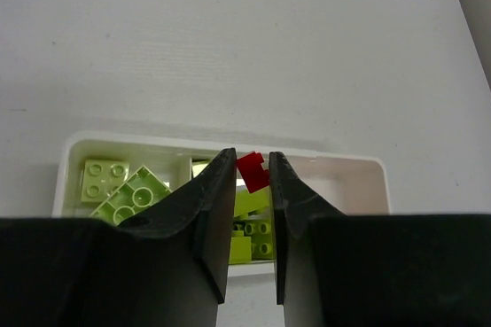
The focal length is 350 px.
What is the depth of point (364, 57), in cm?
48.5
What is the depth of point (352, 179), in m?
0.382
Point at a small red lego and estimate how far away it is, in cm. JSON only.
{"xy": [256, 177], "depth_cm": 14.2}
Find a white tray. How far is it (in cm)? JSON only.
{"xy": [351, 182], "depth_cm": 38.3}
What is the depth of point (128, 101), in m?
0.310
